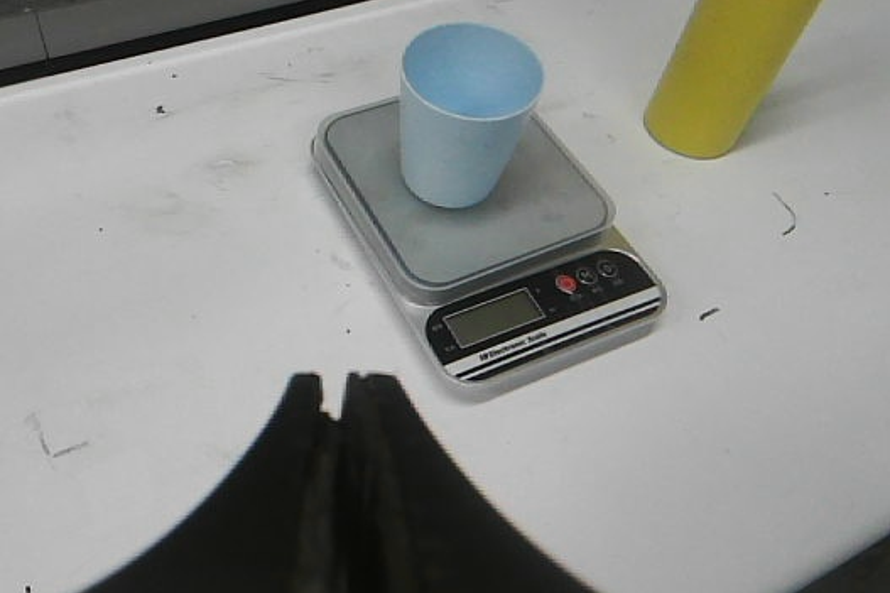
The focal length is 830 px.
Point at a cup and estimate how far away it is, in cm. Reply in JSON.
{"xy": [470, 75], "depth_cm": 46.3}
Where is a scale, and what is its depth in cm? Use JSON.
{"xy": [514, 286], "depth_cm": 46.6}
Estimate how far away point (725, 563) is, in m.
0.399
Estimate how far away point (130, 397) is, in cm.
43.3
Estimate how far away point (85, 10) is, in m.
0.558
